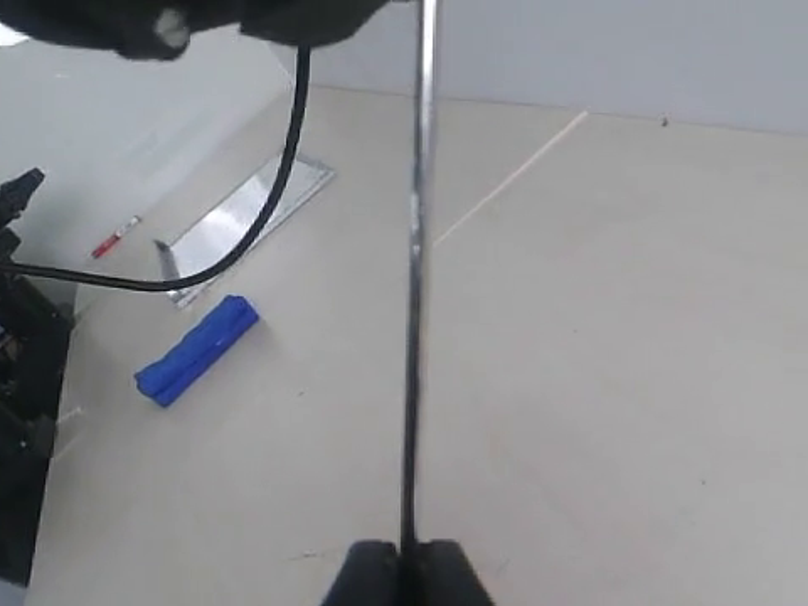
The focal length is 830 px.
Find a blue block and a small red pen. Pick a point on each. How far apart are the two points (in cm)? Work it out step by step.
Blue block: at (197, 349), depth ≈ 89.3 cm
Small red pen: at (116, 236), depth ≈ 189.8 cm
Offset in the image plane ≈ 51.6 cm
Depth offset = 189.8 − 89.3 = 100.5 cm
Distance = √(offset in the image plane² + depth offset²) = √(51.6² + 100.5²) = 113.0 cm
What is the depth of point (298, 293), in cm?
89.8
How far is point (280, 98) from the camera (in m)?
1.957
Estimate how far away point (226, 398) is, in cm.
81.1
